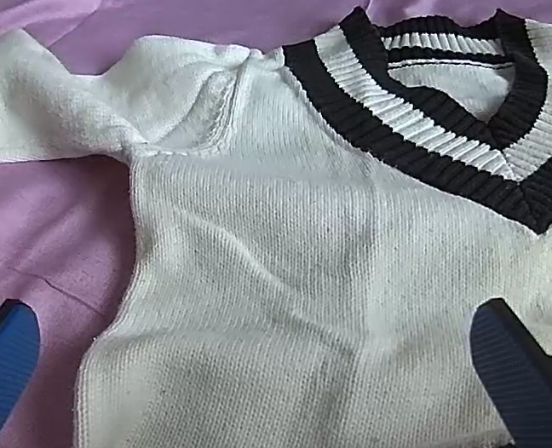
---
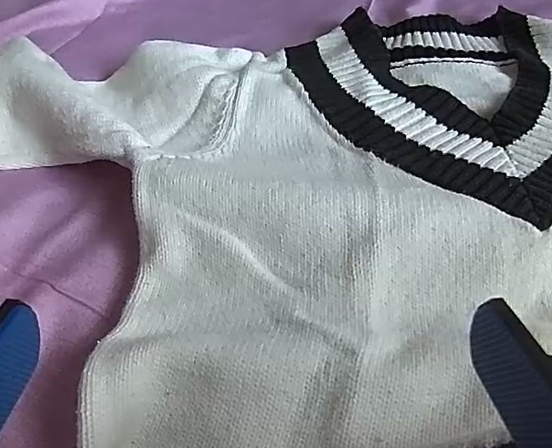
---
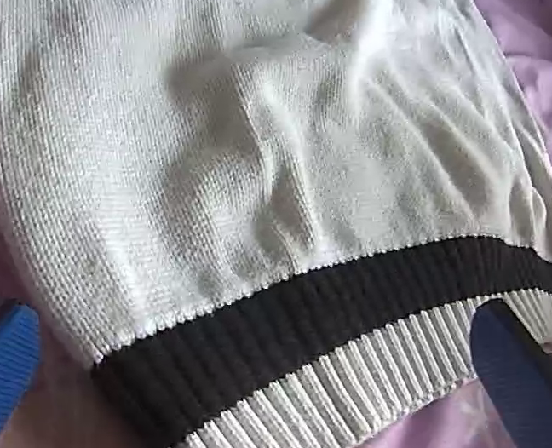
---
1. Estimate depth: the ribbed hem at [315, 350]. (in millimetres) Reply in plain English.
That's 151 millimeters.
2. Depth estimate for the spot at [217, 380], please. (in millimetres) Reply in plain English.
Somewhere near 129 millimeters.
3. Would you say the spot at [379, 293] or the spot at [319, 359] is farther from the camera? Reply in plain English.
The spot at [379, 293], by depth.
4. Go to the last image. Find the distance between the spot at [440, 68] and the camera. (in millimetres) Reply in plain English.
285 millimeters from the camera.
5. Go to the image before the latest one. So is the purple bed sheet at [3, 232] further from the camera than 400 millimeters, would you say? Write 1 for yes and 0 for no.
0
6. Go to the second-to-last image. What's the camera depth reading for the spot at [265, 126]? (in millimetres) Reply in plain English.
It's roughly 263 millimeters from the lens.
